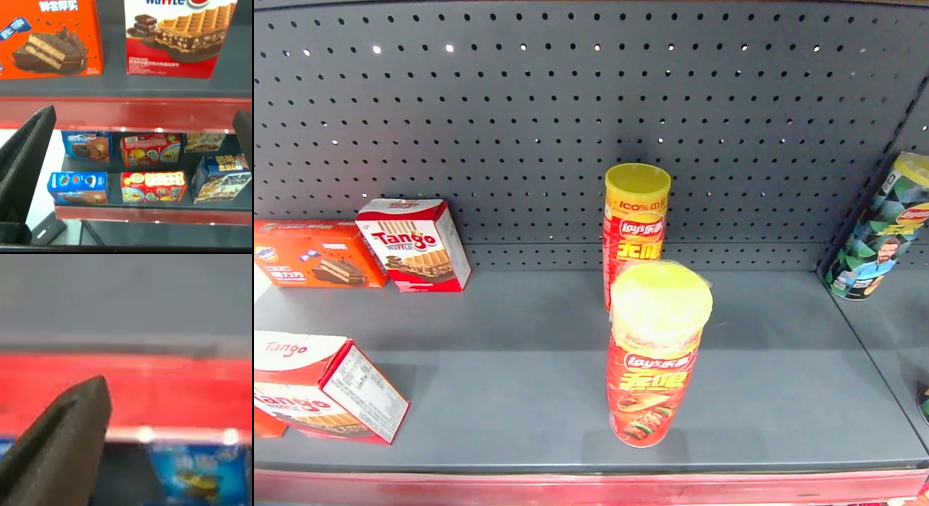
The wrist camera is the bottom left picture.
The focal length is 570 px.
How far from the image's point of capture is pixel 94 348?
27.6cm

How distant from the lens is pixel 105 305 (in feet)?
0.943

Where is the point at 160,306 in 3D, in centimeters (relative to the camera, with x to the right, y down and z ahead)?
(1.7, -3.5, 27.8)

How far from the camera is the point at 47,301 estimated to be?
298 millimetres

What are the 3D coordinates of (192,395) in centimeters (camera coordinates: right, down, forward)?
(3.0, 0.7, 26.1)

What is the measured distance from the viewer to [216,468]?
572 mm

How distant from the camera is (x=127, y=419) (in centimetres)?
27.5

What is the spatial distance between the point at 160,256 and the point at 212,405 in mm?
89

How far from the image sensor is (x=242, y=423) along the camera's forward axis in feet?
0.842

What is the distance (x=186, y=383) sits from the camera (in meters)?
0.260

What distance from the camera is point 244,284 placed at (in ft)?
0.904

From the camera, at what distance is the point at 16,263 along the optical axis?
1.057ft

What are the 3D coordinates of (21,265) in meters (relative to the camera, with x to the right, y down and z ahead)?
(-0.050, -0.058, 0.320)
